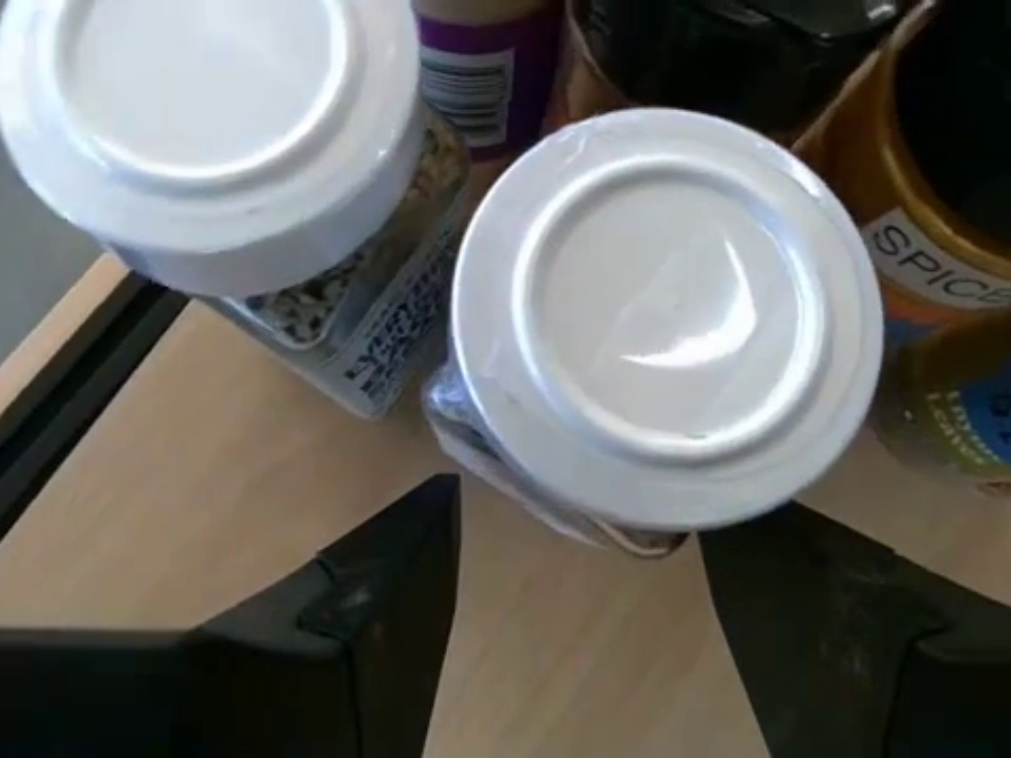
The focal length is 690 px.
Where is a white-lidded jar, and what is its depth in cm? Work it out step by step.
Pixel: (664, 316)
Edge pixels: (452, 280), (875, 386)
Size in pixels = sqrt((875 - 452)^2 + (386 - 280)^2) = 436 px
Physical size ≈ 4.3 cm
Depth = focal length * physical size / size in pixels = 690 * 4.3 / 436 = 6.8 cm
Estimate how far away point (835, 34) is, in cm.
7.9
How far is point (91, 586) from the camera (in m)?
0.160
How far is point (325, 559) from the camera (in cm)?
7.5
